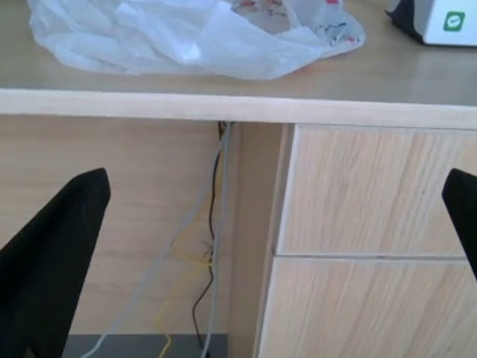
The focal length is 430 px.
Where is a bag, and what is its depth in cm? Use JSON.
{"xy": [183, 27], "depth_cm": 25.4}
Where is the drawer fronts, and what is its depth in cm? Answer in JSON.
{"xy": [422, 218], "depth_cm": 40.9}
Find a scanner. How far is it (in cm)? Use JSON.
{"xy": [460, 1], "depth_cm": 40.3}
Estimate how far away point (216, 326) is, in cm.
115.8
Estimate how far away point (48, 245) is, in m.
0.09
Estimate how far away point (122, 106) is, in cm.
31.5
